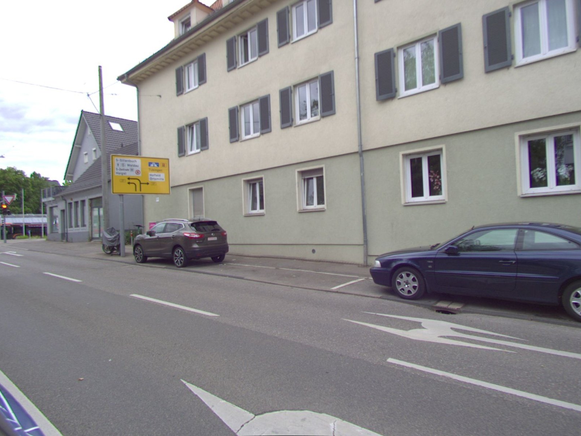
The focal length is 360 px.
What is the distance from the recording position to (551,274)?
5.40 meters

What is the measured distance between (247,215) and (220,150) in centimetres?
309

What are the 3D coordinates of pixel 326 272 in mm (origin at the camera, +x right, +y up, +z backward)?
(973, -1433, -9778)

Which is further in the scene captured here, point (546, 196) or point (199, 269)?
point (199, 269)

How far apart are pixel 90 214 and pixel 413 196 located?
23.0 meters

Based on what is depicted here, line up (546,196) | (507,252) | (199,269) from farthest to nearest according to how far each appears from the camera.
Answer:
(199,269), (546,196), (507,252)

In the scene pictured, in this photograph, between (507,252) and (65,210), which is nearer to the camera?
(507,252)

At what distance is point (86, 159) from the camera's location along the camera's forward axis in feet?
117

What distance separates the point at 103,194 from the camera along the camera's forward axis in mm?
22414

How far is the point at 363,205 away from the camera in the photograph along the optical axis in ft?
36.0

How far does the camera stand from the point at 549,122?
8.05 metres

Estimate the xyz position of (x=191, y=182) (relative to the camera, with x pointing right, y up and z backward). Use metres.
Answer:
(-4.66, 1.60, -16.94)

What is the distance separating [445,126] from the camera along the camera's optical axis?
372 inches

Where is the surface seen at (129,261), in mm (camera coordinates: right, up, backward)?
(-6213, -1627, -13997)

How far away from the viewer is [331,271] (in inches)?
389

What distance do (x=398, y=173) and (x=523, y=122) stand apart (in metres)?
3.16

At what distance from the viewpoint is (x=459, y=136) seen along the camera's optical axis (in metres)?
9.27

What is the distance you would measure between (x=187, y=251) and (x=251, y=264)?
2110 mm

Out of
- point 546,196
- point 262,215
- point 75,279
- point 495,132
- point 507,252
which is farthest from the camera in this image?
point 262,215

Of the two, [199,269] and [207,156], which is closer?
[199,269]

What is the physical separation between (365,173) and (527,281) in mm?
6049

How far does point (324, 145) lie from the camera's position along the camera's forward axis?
1194 centimetres

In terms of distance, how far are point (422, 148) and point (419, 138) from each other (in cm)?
31
